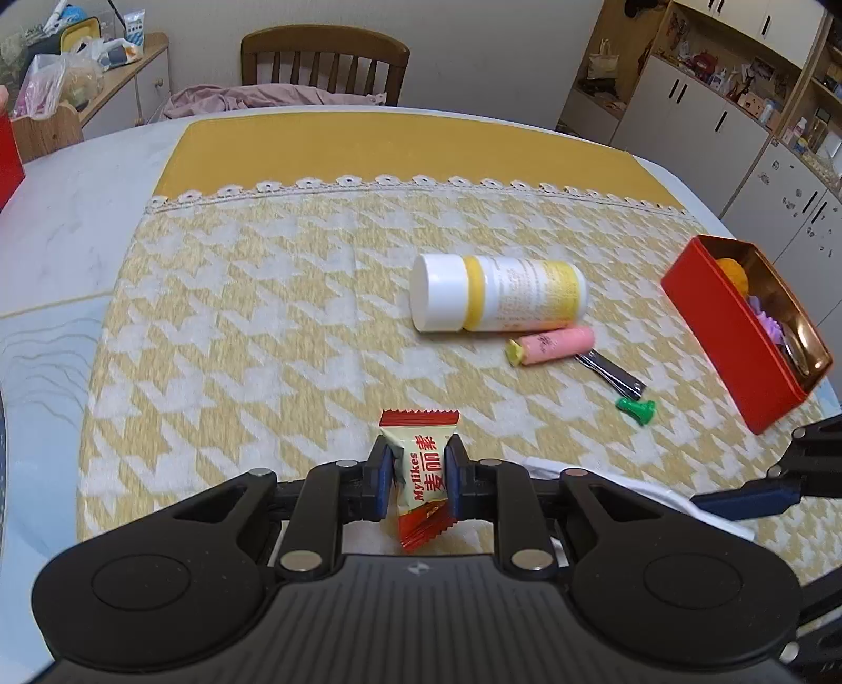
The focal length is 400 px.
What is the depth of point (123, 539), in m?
0.052
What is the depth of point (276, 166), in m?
0.320
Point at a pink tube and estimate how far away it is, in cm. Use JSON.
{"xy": [551, 345], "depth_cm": 23.2}
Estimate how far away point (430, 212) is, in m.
0.314
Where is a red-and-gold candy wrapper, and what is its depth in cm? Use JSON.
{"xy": [422, 433], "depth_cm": 14.6}
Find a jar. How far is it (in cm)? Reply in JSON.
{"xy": [454, 293], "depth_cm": 20.7}
